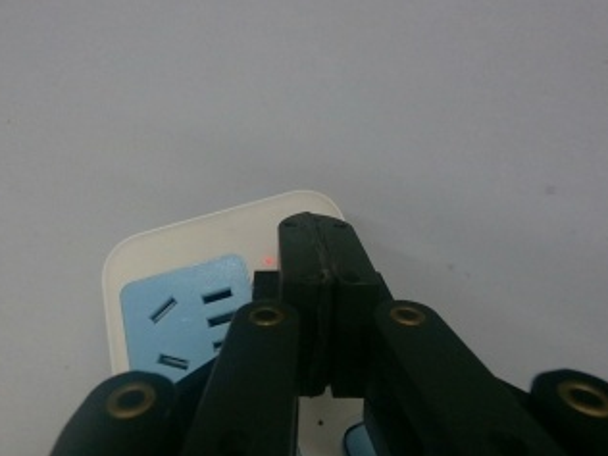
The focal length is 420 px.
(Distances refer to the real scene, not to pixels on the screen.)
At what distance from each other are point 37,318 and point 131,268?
0.166 ft

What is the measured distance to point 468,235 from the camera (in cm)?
15.1

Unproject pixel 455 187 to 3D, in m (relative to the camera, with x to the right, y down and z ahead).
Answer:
(0.056, -0.015, 0.160)

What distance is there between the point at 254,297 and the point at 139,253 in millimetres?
39

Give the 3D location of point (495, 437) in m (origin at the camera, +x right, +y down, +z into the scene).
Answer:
(0.022, 0.024, 0.049)

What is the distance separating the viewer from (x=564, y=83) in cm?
18.6

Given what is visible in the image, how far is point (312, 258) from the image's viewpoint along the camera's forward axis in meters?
0.084

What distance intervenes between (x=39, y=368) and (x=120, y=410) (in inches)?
3.77

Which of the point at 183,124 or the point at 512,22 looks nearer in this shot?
the point at 183,124

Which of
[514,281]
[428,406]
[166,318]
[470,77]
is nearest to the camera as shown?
[428,406]

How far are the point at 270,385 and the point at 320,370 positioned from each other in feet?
0.079

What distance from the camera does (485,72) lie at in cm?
18.9

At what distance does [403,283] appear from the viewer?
142 millimetres

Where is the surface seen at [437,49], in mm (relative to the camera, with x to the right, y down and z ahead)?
(61, -82, 195)

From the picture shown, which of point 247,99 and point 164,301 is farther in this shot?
point 247,99

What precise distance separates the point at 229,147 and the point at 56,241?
0.243 ft

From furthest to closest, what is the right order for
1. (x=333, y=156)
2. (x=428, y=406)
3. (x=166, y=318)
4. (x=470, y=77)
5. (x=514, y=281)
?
1. (x=470, y=77)
2. (x=333, y=156)
3. (x=514, y=281)
4. (x=166, y=318)
5. (x=428, y=406)

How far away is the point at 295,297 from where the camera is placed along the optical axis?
3.03 inches

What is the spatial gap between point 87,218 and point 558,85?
0.201 meters

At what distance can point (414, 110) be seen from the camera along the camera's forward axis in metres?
0.178

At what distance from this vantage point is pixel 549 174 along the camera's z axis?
0.164m

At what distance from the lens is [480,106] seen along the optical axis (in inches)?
7.05
